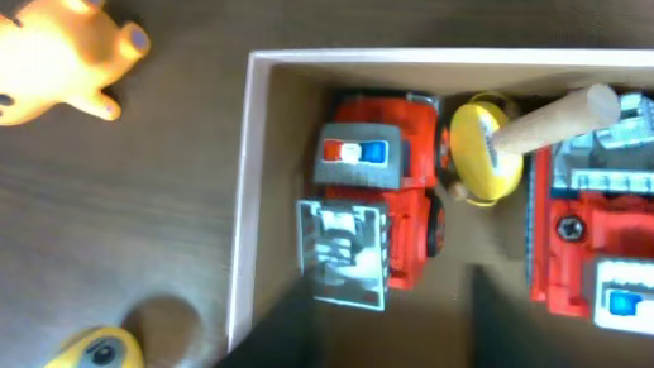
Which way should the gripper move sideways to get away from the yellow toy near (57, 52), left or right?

right

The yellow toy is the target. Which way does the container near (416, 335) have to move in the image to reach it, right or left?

left

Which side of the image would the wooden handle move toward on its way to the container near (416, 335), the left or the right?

left

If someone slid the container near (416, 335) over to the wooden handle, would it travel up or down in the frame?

up

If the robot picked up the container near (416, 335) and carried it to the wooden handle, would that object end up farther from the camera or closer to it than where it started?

closer

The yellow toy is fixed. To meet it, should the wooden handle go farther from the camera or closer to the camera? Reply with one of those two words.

farther

